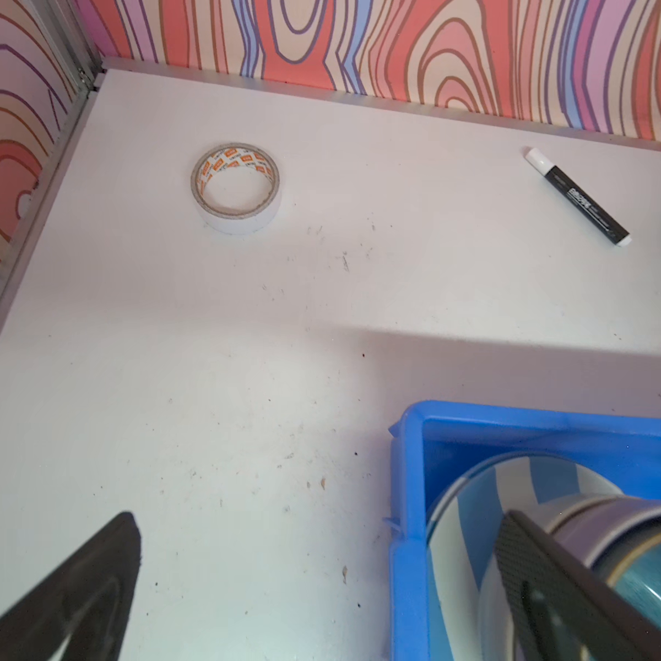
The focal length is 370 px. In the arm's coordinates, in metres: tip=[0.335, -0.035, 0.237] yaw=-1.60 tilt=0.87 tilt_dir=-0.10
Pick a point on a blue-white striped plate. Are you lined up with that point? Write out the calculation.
Blue-white striped plate: pixel (502, 486)
Spot straight below the gripper: (293, 508)
Offset right in the image ~ 0.150 m
Offset up in the image ~ 0.013 m
Image right, in the arm's axes = (cos(yaw), sin(yaw)) = (cos(-1.60), sin(-1.60)) = (-0.029, -1.000)
Image up, in the arm's axes = (-sin(yaw), cos(yaw)) = (1.000, -0.029)
Move = offset right * image right + offset up * image up = 0.150 * (-0.029, -1.000) + 0.013 * (1.000, -0.029) = (0.009, -0.150) m
Target = tip + move = (0.335, -0.035) + (0.009, -0.150) = (0.344, -0.185) m
Distance to move = sqrt(0.009**2 + (-0.150)**2) = 0.150 m
Lined up (within 0.02 m)? 0.150 >= 0.02, so no
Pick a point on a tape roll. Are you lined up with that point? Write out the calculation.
Tape roll: pixel (235, 188)
Spot straight below the gripper: (293, 508)
Offset right in the image ~ -0.071 m
Offset up in the image ~ 0.297 m
Image right, in the arm's axes = (cos(yaw), sin(yaw)) = (cos(-1.60), sin(-1.60)) = (-0.029, -1.000)
Image up, in the arm's axes = (-sin(yaw), cos(yaw)) = (1.000, -0.029)
Move = offset right * image right + offset up * image up = -0.071 * (-0.029, -1.000) + 0.297 * (1.000, -0.029) = (0.299, 0.062) m
Target = tip + move = (0.335, -0.035) + (0.299, 0.062) = (0.634, 0.027) m
Distance to move = sqrt(0.299**2 + 0.062**2) = 0.305 m
Lined up (within 0.02 m)? 0.305 >= 0.02, so no
